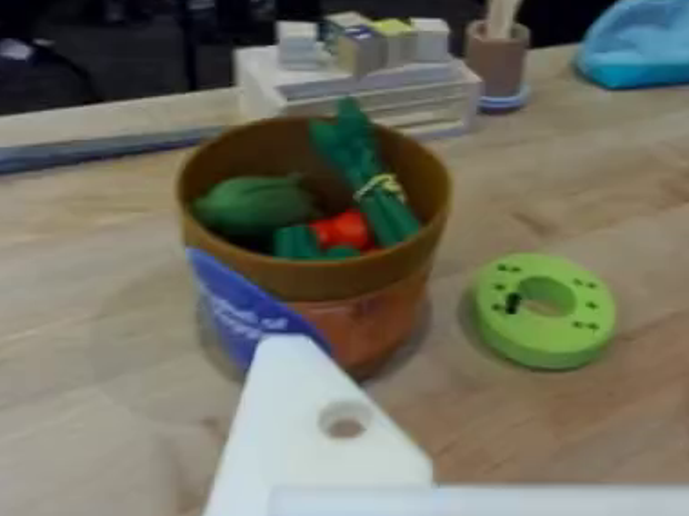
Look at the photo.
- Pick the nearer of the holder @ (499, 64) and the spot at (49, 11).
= holder @ (499, 64)
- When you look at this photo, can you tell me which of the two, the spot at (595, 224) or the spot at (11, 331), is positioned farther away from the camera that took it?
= spot at (595, 224)
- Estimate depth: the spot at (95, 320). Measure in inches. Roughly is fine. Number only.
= 16
